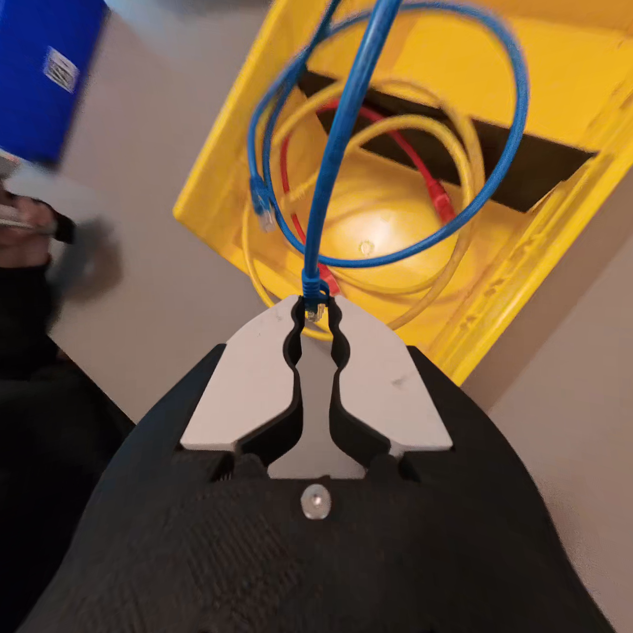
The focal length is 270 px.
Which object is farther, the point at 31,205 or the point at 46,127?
the point at 46,127

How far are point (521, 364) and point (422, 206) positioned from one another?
144mm

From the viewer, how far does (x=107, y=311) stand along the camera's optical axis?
1.245 ft

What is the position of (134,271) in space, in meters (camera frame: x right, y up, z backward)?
(-0.249, 0.061, -0.363)

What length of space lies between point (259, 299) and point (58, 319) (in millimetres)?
383

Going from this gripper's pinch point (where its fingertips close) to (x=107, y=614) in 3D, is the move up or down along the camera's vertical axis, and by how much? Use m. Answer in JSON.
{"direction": "down", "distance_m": 0.051}

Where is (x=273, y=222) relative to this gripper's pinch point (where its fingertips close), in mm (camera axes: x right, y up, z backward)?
(-31, 59, -45)

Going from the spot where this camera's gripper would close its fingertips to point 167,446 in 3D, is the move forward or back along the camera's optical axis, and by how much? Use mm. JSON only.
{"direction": "back", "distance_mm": 82}

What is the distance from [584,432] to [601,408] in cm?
1.9

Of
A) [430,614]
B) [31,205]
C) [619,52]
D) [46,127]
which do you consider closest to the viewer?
[430,614]

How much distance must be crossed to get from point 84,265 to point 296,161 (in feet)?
1.263

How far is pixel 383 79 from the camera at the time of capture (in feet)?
0.536

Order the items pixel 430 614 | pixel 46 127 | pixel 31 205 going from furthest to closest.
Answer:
pixel 46 127, pixel 31 205, pixel 430 614

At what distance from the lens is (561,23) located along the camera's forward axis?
7.60 inches

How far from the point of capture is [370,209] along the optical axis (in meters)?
0.240

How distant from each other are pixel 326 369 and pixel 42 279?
0.467 m

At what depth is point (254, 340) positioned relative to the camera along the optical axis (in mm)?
97

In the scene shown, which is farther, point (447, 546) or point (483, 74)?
point (483, 74)

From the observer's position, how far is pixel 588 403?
7.04 inches

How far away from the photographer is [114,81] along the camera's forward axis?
0.410 meters

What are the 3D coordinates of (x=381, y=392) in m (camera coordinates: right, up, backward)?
(0.019, -0.022, -0.077)

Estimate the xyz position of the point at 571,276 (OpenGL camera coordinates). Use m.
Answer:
(0.178, 0.028, -0.185)

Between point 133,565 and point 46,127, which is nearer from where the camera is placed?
point 133,565

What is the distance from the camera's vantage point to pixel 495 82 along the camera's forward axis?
0.681 ft

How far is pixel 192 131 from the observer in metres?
0.338

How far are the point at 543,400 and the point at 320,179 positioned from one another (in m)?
0.216

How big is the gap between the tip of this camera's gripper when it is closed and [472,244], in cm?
14.5
